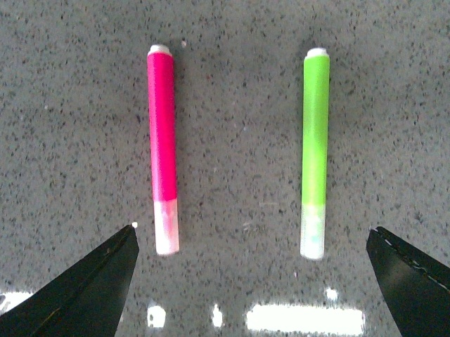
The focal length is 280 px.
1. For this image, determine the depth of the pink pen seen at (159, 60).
0.169 m
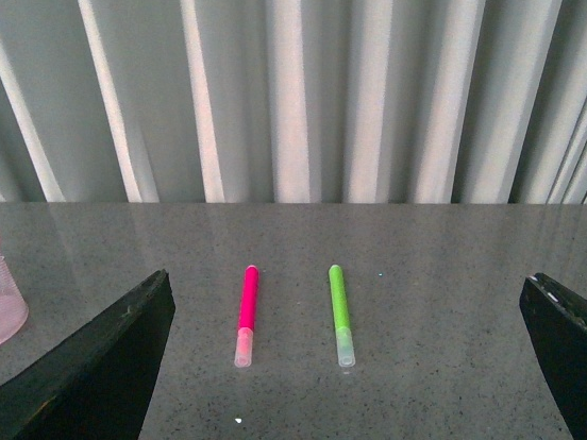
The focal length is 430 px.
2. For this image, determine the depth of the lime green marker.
0.436 m
